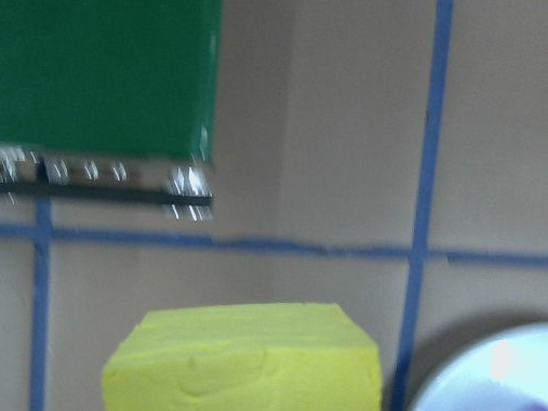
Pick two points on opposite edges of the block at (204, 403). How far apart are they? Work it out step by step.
Actual span ~ 6.5 cm
Opposite edges: (104, 403), (381, 403)
Span in pixels = 381 - 104 = 277 px
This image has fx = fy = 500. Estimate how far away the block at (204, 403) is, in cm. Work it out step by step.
Distance from the camera = focal length * actual span / span in pixels = 500 * 6.5 / 277 = 11.7 cm
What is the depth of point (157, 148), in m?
0.24
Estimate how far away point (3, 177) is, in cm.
26.8
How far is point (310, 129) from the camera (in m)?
0.31
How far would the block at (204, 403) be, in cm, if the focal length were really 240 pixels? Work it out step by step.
Distance from the camera = focal length * actual span / span in pixels = 240 * 6.5 / 277 = 5.6 cm
